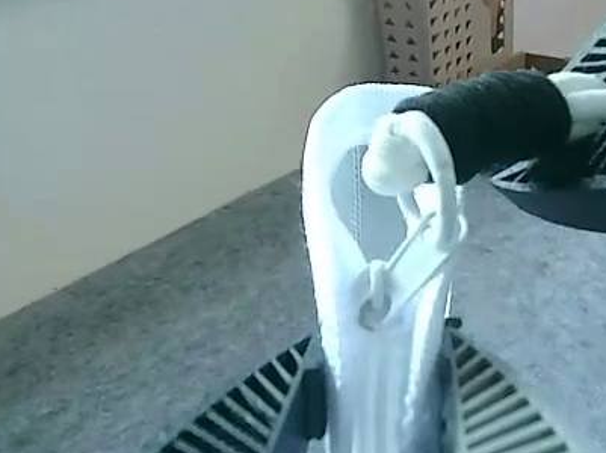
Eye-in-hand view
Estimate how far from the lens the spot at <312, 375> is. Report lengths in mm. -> 130 mm
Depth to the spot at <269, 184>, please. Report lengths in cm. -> 66.7 cm
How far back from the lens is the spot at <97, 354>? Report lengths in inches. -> 18.7 in
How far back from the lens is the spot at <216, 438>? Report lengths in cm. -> 10.9 cm
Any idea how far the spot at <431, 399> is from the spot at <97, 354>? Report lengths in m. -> 0.391 m
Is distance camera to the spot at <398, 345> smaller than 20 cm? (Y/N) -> Y
